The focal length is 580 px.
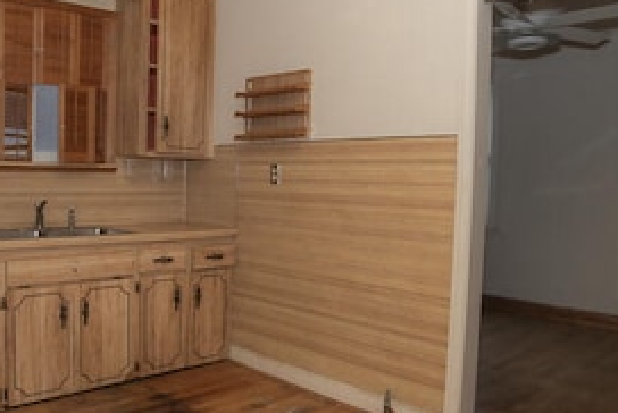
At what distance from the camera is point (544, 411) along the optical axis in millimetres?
3538

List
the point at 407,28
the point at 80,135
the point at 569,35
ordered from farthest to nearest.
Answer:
the point at 569,35, the point at 80,135, the point at 407,28

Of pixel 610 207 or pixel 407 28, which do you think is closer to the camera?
pixel 407 28

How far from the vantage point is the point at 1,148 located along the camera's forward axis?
128 inches

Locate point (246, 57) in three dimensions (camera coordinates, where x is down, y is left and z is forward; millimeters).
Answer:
(-991, 450, 3847)

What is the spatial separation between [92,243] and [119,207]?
839 mm

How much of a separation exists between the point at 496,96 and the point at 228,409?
15.4 ft

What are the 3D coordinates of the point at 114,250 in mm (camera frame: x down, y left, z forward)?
(261, 1165, 3280)

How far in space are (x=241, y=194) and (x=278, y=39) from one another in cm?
103

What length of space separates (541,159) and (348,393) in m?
3.79

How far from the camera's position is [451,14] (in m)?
2.95

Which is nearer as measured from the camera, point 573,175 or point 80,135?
point 80,135

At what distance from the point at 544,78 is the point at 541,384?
3.27 m

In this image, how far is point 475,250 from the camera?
2.95 metres

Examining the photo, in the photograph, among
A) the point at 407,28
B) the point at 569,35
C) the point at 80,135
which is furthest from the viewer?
the point at 569,35

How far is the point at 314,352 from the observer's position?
3493mm

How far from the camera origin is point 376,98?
3.22 meters

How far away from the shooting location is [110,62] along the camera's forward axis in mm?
3774

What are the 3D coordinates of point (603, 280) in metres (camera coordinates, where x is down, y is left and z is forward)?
(0.66, -2.53, 5.81)

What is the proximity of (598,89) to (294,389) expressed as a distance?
4.13 metres

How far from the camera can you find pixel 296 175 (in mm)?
3593

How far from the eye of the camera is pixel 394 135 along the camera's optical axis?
315cm
